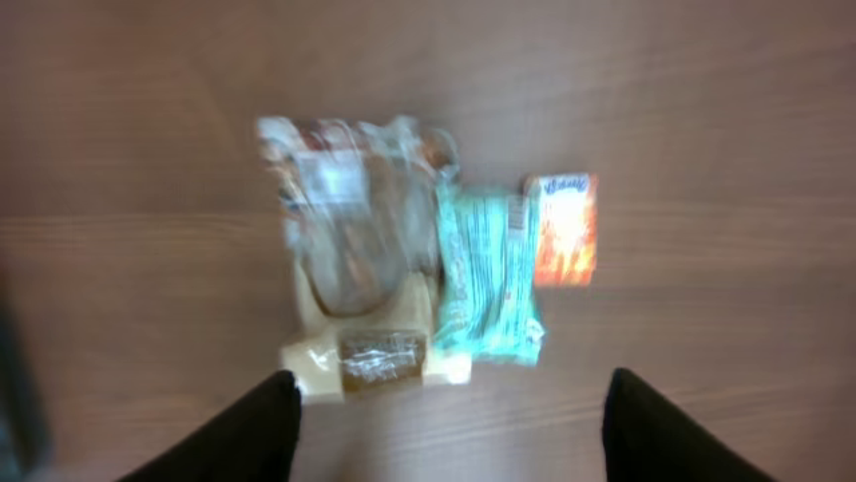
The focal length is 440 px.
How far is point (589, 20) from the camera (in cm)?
32.8
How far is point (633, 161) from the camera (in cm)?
34.5
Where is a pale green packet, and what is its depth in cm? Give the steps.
Location: (491, 328)
Opposite edges: (445, 273), (532, 275)
Span in pixels = sqrt((532 - 445)^2 + (275 - 273)^2) = 87 px
True span ≈ 6.3 cm
Depth = focal length * true span / span in pixels = 440 * 6.3 / 87 = 31.9 cm
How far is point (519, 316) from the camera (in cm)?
30.9
